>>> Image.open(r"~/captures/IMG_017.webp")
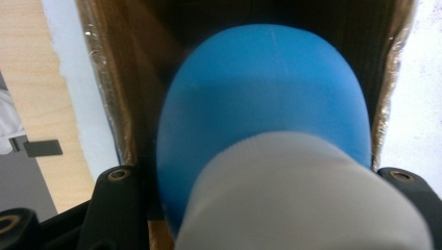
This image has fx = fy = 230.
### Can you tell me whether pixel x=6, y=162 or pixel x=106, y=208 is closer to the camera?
The nearer one is pixel x=106, y=208.

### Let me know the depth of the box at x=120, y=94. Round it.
Maybe 8 centimetres.

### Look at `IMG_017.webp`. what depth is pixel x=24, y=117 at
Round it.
Somewhere near 28 centimetres.

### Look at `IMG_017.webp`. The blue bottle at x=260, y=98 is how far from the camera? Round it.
7 centimetres, roughly.

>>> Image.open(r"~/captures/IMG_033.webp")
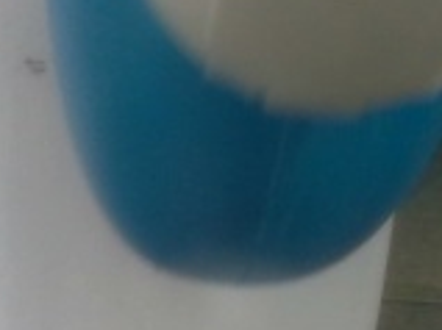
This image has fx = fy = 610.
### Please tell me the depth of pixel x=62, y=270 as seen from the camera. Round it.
Approximately 28 centimetres.

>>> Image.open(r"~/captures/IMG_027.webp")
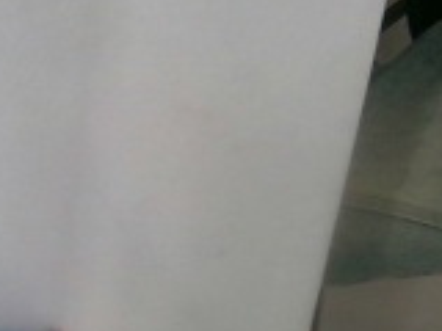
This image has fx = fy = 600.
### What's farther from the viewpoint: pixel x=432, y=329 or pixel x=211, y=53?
Pixel x=432, y=329 is deeper.

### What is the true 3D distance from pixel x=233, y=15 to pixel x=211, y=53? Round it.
Estimated: 2 centimetres.

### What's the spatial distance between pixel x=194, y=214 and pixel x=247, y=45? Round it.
Around 9 centimetres, point to point.

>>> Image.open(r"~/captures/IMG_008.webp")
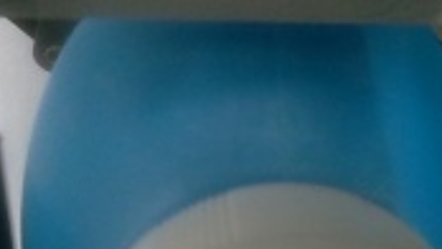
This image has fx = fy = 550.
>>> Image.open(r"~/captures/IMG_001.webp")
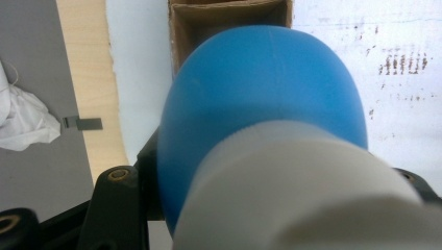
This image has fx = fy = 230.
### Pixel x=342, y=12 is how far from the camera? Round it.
Depth: 33 centimetres.

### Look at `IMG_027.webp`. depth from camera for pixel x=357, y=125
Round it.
Depth: 32 centimetres.

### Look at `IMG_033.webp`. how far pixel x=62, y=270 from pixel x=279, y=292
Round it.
Best guess: 10 centimetres.

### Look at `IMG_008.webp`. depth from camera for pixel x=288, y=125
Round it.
Roughly 9 centimetres.

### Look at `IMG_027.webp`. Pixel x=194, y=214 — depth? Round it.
Looks like 32 centimetres.

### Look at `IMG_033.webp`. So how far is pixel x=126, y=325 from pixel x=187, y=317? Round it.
About 3 centimetres, straight-line.

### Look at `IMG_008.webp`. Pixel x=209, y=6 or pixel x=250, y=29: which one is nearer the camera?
Pixel x=209, y=6 is closer.

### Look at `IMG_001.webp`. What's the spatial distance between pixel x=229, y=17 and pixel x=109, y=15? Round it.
They're about 21 centimetres apart.

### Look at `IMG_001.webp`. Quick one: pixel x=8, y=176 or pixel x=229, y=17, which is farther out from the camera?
Pixel x=8, y=176 is the farther one.

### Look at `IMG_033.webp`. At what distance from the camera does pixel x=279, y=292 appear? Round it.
It's 28 centimetres away.

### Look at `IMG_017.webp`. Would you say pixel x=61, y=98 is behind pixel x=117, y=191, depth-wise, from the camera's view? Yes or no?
yes

